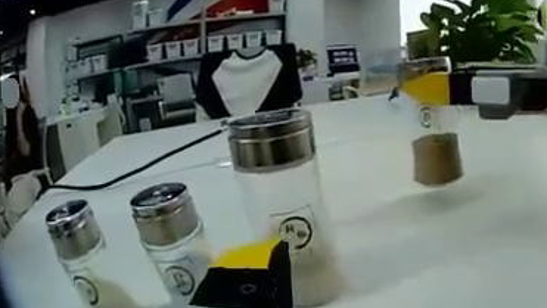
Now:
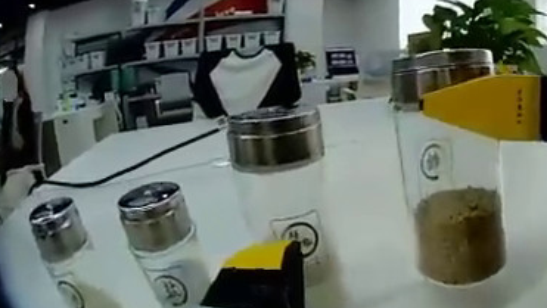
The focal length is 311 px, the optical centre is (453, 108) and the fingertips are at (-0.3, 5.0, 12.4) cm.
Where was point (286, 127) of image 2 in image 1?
[281, 131]
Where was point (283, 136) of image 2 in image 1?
[279, 139]
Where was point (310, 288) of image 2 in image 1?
[303, 280]
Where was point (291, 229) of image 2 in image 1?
[286, 222]
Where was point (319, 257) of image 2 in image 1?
[313, 248]
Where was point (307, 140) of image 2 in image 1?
[300, 143]
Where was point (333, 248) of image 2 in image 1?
[329, 238]
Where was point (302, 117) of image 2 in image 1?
[296, 121]
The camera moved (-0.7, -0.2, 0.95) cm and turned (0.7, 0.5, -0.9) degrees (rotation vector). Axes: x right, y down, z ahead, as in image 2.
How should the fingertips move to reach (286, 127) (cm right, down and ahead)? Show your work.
In image 1: (281, 131)
Lens distortion: too large to triangulate
Estimated depth ≈ 13.2 cm
Right of the camera ≈ -7.9 cm
Down from the camera ≈ 0.9 cm
Offset = (right, down, depth) − fingertips = (-7.9, 0.9, 13.2) − (-0.3, 5.0, 12.4) = (-7.6, -4.1, 0.8) cm
Is that point where the fingertips would close? no
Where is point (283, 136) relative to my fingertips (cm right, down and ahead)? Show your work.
In image 1: (279, 139)
Lens distortion: too large to triangulate
Estimated depth ≈ 13.1 cm
Right of the camera ≈ -8.0 cm
Down from the camera ≈ 1.3 cm
Offset = (right, down, depth) − fingertips = (-8.0, 1.3, 13.1) − (-0.3, 5.0, 12.4) = (-7.7, -3.7, 0.7) cm
Is that point where the fingertips would close? no
